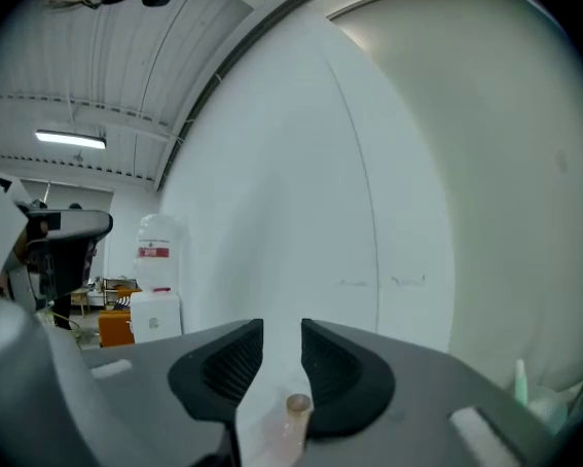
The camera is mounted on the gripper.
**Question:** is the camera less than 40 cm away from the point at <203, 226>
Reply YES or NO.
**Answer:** NO.

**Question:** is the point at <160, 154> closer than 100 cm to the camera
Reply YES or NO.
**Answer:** NO.

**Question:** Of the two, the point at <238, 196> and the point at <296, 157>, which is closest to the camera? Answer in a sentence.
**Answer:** The point at <296, 157> sits closer.

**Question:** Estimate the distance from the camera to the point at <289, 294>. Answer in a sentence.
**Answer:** It's roughly 27.1 cm from the lens.

